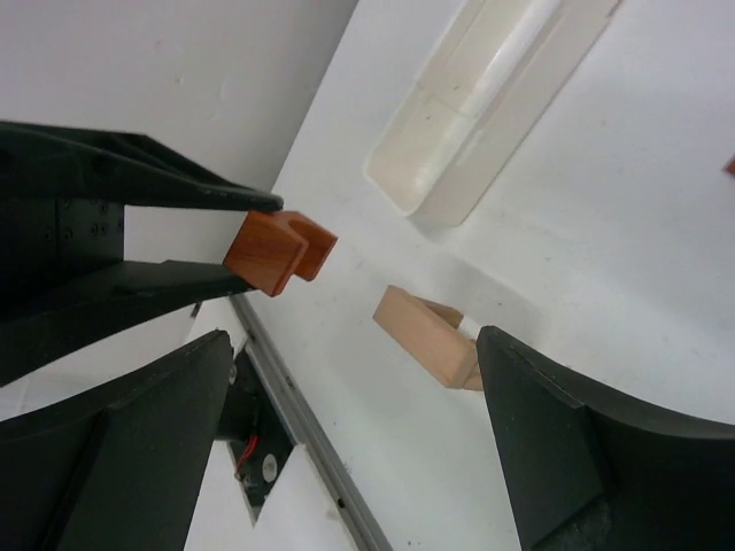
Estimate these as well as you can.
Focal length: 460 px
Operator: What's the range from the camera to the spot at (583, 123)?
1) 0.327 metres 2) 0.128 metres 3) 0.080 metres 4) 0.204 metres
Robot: 1
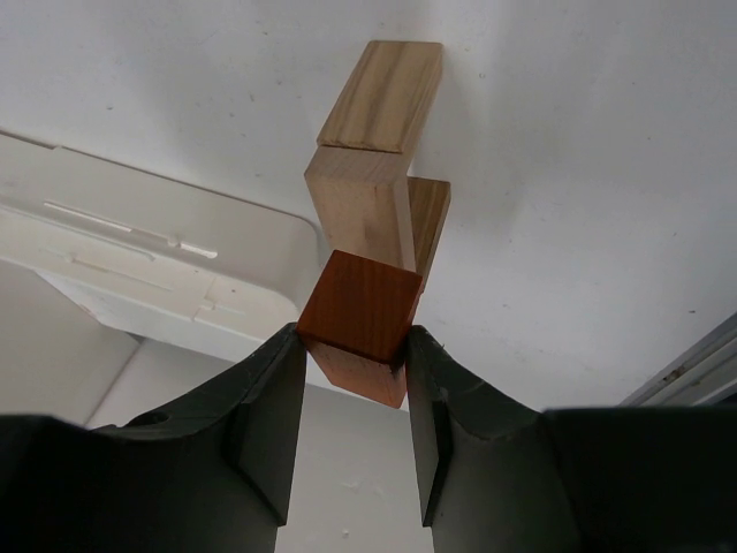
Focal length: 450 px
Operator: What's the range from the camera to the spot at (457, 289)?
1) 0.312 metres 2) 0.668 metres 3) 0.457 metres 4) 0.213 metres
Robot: 1
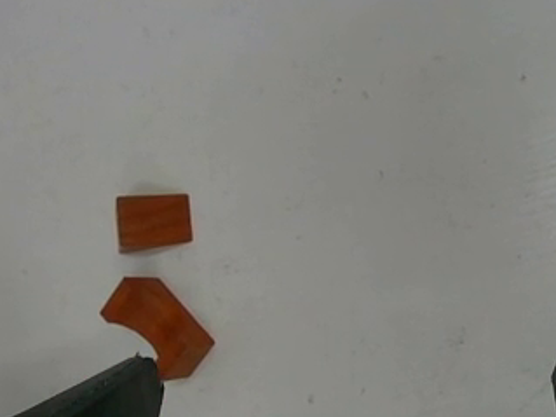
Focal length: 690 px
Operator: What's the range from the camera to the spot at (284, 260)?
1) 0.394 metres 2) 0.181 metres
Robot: 1
